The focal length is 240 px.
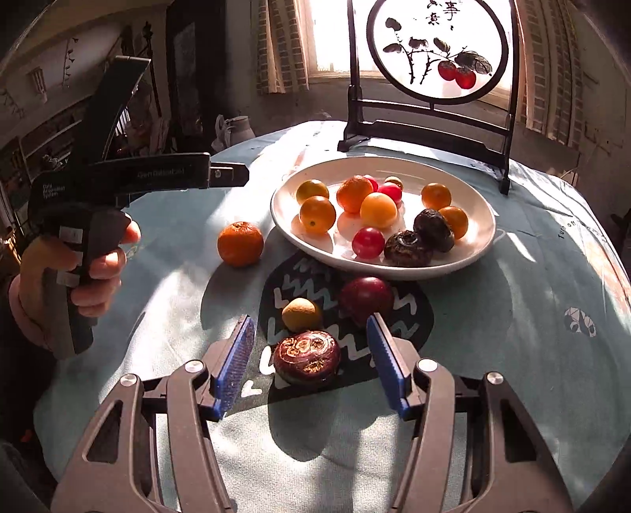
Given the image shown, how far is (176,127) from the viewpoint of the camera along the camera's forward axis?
59.26 inches

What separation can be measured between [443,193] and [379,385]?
0.22m

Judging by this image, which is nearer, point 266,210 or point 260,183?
point 266,210

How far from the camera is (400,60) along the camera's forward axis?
35.4 cm

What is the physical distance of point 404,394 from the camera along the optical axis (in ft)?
0.22

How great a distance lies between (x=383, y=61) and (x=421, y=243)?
1.498ft

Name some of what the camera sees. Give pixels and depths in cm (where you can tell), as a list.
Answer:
- black framed round persimmon painting (438, 51)
- dark maroon wrinkled fruit (307, 356): 13.4 cm
- dark red plum (365, 298): 15.6 cm
- white oval plate (478, 246)
- light blue cloth (513, 316): 15.4 cm
- small tan fruit (300, 315): 16.1 cm

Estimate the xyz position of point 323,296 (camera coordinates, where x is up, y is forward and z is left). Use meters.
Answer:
(-0.032, 0.196, -0.009)

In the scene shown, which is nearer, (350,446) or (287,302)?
(350,446)

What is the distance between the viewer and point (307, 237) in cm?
24.4

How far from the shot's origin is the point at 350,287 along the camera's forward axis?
0.16 meters

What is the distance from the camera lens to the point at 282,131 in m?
0.62

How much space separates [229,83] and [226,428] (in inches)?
70.01

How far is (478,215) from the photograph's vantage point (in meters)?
0.23

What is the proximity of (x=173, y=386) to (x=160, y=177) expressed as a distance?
0.11 m

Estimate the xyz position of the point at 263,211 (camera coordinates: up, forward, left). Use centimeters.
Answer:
(5.8, 30.1, 6.2)

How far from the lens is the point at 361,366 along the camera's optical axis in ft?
0.49

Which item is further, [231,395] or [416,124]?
[416,124]
